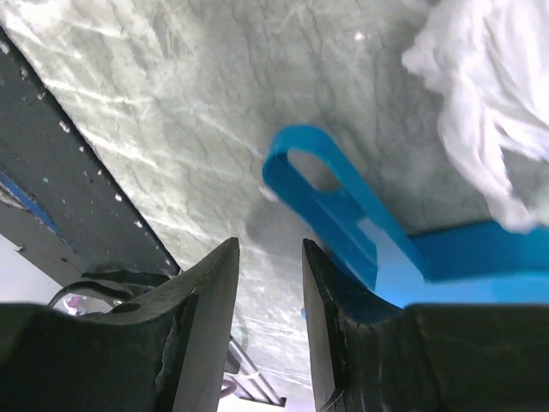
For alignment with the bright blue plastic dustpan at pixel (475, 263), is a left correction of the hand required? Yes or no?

No

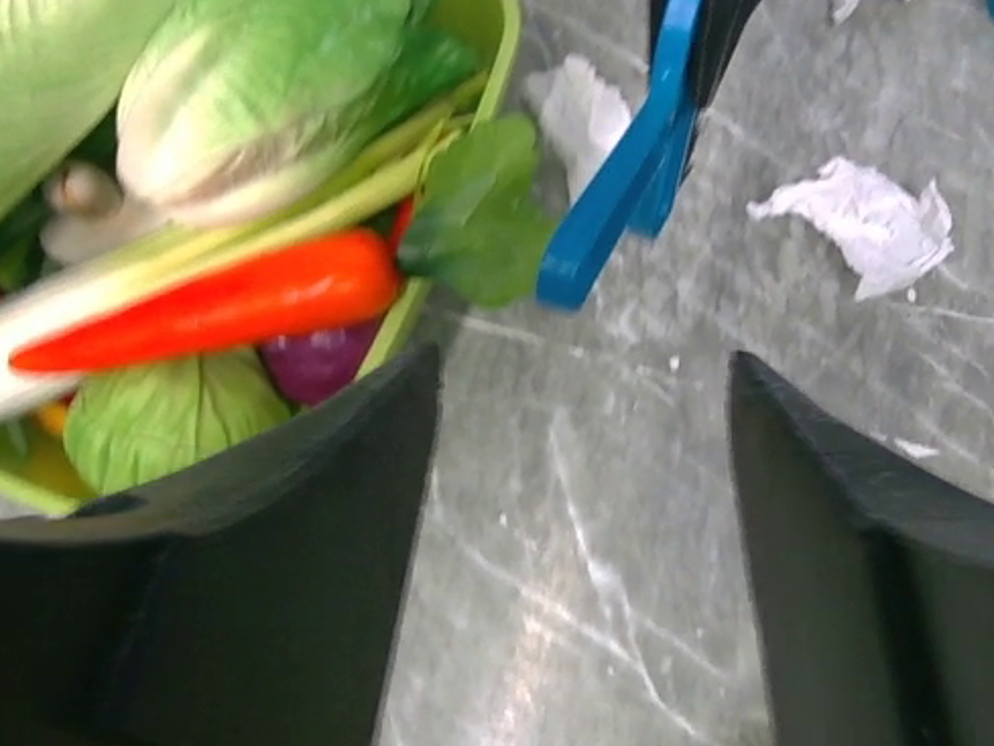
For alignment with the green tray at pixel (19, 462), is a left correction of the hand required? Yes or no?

Yes

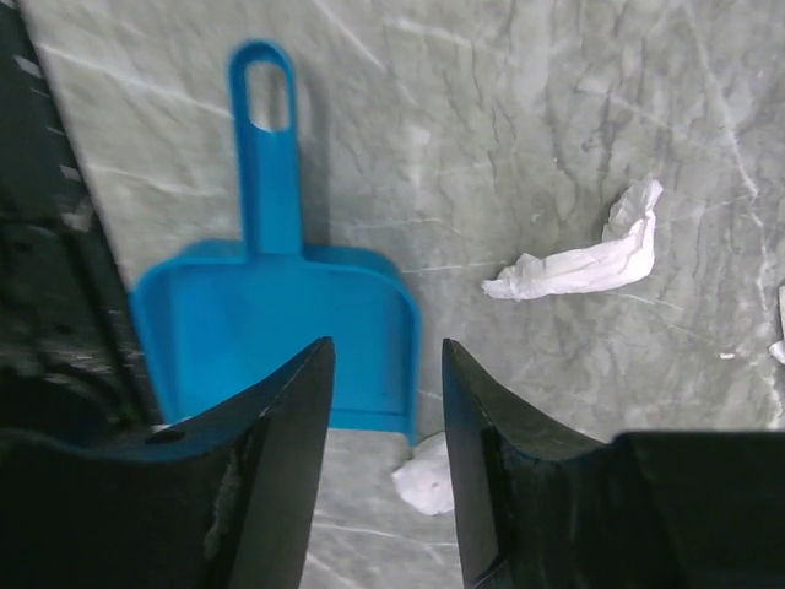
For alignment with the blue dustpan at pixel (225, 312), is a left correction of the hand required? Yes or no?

Yes

